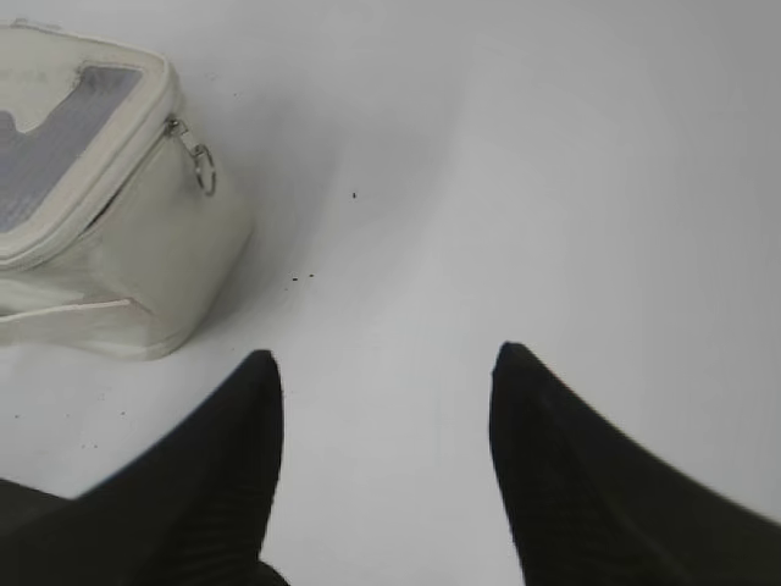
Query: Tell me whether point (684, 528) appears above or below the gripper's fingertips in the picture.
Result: below
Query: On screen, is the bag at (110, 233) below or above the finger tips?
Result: above
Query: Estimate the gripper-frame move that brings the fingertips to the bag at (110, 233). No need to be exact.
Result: 130 mm left, 30 mm down, 175 mm forward
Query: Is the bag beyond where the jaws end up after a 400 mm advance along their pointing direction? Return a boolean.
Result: false
